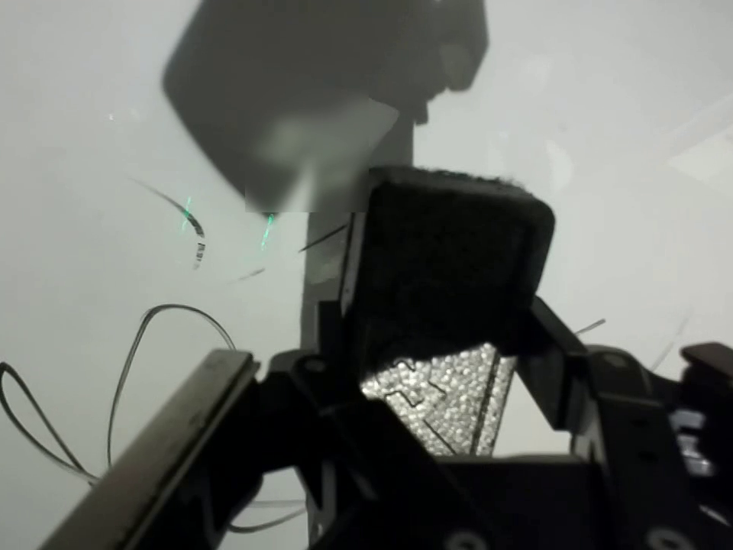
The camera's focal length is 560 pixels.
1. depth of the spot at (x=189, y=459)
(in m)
~0.091 metres
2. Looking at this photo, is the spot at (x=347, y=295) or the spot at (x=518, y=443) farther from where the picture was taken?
the spot at (x=518, y=443)
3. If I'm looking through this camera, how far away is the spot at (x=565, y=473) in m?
~0.095 metres
